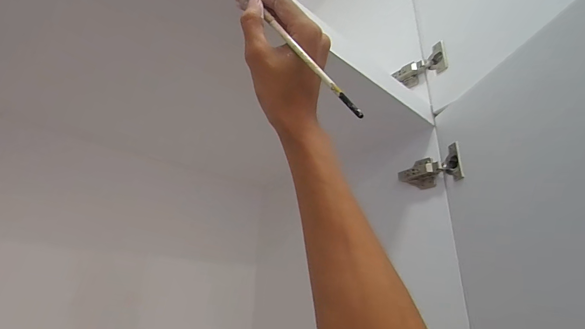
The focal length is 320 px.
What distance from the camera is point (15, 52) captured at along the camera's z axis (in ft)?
1.792

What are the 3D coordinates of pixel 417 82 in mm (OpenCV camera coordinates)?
(246, -161, 639)

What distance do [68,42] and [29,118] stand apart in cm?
15.4

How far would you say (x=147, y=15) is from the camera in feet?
2.220

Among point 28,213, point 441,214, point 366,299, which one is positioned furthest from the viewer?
point 28,213

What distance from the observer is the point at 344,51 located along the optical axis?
73.5 centimetres

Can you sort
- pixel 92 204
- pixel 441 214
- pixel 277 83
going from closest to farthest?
1. pixel 277 83
2. pixel 441 214
3. pixel 92 204

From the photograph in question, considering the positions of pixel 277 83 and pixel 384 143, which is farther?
pixel 384 143

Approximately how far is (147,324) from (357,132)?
1.981ft

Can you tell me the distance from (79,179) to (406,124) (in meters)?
0.644

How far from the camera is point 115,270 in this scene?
0.671 m

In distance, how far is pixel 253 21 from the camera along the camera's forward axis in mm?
282

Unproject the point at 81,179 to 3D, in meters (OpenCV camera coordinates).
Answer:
(-0.415, 0.030, 0.638)

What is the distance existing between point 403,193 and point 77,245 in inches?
25.04

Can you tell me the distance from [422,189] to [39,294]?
0.713m

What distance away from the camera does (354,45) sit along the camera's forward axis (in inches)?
28.82

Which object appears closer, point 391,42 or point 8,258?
point 8,258

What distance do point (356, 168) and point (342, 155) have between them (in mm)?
43

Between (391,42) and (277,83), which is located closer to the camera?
(277,83)

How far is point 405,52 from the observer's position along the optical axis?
2.195ft

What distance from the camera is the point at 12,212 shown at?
567 mm

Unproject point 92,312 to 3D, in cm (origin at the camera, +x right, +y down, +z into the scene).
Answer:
(-39.0, 28.9, 63.4)

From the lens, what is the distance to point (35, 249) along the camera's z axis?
1.939 feet
